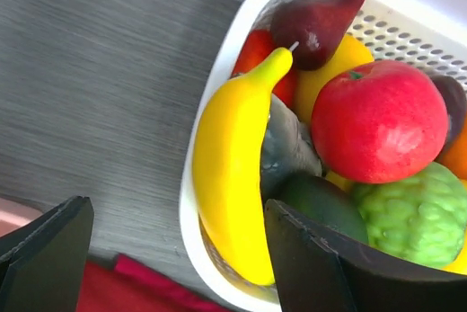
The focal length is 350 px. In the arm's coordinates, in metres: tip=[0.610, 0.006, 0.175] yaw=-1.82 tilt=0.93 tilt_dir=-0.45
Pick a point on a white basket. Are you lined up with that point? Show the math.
White basket: pixel (400, 29)
Going straight down, the gripper lands at: (133, 191)
Error right in the picture ≈ 0.195 m
Error up in the picture ≈ 0.125 m
Picture right, in the arm's axes = (cos(yaw), sin(yaw)) = (cos(-1.82), sin(-1.82)) = (-0.247, -0.969)
Picture up, in the arm's axes = (-sin(yaw), cos(yaw)) = (0.969, -0.247)
Move = error right × picture right + error up × picture up = 0.195 × (-0.247, -0.969) + 0.125 × (0.969, -0.247) = (0.073, -0.220) m
Goal = tip + move = (0.610, 0.006) + (0.073, -0.220) = (0.683, -0.214) m
Distance to move = √(0.073² + (-0.220)²) = 0.232 m
Lined up (within 0.02 m)? 0.232 ≥ 0.02, so no
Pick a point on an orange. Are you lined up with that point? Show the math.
Orange: pixel (456, 159)
Going straight down, the gripper lands at: (133, 191)
Error right in the picture ≈ 0.286 m
Error up in the picture ≈ 0.026 m
Picture right, in the arm's axes = (cos(yaw), sin(yaw)) = (cos(-1.82), sin(-1.82)) = (-0.247, -0.969)
Picture up, in the arm's axes = (-sin(yaw), cos(yaw)) = (0.969, -0.247)
Move = error right × picture right + error up × picture up = 0.286 × (-0.247, -0.969) + 0.026 × (0.969, -0.247) = (-0.045, -0.284) m
Goal = tip + move = (0.610, 0.006) + (-0.045, -0.284) = (0.565, -0.278) m
Distance to move = √((-0.045)² + (-0.284)²) = 0.288 m
Lined up (within 0.02 m)? 0.288 ≥ 0.02, so no
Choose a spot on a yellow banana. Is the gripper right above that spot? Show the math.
Yellow banana: pixel (233, 121)
Going straight down, the gripper lands at: (133, 191)
Error right in the picture ≈ 0.036 m
Error up in the picture ≈ 0.041 m
Picture right, in the arm's axes = (cos(yaw), sin(yaw)) = (cos(-1.82), sin(-1.82)) = (-0.247, -0.969)
Picture up, in the arm's axes = (-sin(yaw), cos(yaw)) = (0.969, -0.247)
Move = error right × picture right + error up × picture up = 0.036 × (-0.247, -0.969) + 0.041 × (0.969, -0.247) = (0.031, -0.045) m
Goal = tip + move = (0.610, 0.006) + (0.031, -0.045) = (0.641, -0.039) m
Distance to move = √(0.031² + (-0.045)²) = 0.055 m
Lined up (within 0.02 m)? 0.055 ≥ 0.02, so no
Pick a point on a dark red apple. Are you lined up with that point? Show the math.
Dark red apple: pixel (378, 126)
Going straight down, the gripper lands at: (133, 191)
Error right in the picture ≈ 0.126 m
Error up in the picture ≈ 0.041 m
Picture right, in the arm's axes = (cos(yaw), sin(yaw)) = (cos(-1.82), sin(-1.82)) = (-0.247, -0.969)
Picture up, in the arm's axes = (-sin(yaw), cos(yaw)) = (0.969, -0.247)
Move = error right × picture right + error up × picture up = 0.126 × (-0.247, -0.969) + 0.041 × (0.969, -0.247) = (0.009, -0.132) m
Goal = tip + move = (0.610, 0.006) + (0.009, -0.132) = (0.619, -0.126) m
Distance to move = √(0.009² + (-0.132)²) = 0.132 m
Lined up (within 0.02 m)? 0.132 ≥ 0.02, so no
